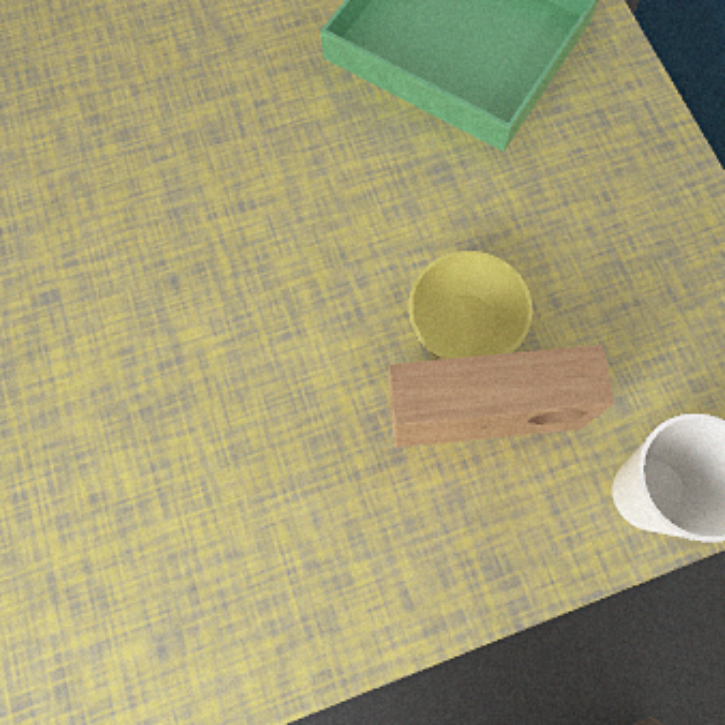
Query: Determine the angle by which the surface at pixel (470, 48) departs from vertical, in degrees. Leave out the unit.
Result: 90
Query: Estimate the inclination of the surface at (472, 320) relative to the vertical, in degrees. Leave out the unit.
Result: 90
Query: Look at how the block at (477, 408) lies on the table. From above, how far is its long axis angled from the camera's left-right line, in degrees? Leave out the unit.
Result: 5
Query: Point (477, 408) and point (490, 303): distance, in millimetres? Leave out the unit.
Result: 128
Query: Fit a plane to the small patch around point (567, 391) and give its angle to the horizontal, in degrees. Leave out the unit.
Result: 0
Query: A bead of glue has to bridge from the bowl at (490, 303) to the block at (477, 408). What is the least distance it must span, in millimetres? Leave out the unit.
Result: 6
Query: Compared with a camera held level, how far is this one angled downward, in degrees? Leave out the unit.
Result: 72
